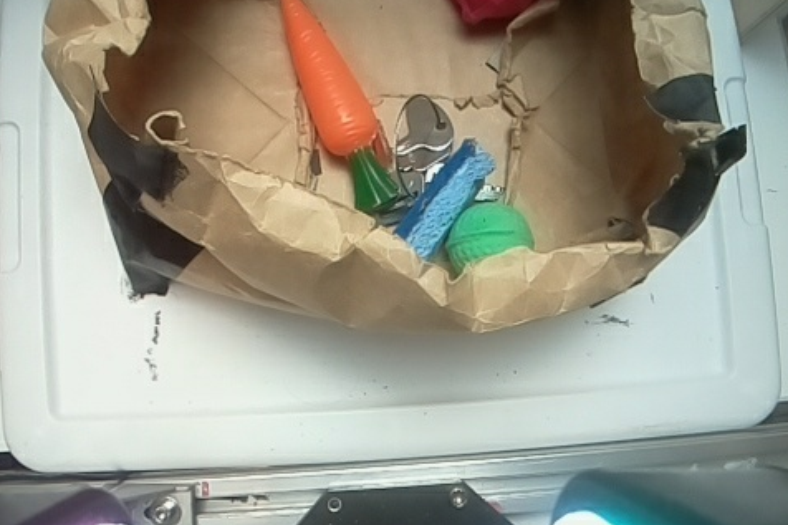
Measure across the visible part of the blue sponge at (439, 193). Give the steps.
Actual size ≈ 2.1 cm
Endpoints: (427, 184), (462, 209)
Size in pixels = √((462 − 427)² + (209 − 184)²) = 43 px
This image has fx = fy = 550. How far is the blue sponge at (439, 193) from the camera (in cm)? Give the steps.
Distance = focal length × actual size ÷ size in pixels = 550 × 2.1 ÷ 43 = 26.9 cm
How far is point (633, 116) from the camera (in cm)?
26.8
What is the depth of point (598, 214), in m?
0.279
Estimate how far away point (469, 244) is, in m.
0.248
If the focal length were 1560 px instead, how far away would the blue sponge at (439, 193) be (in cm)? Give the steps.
Distance = focal length × actual size ÷ size in pixels = 1560 × 2.1 ÷ 43 = 76.2 cm
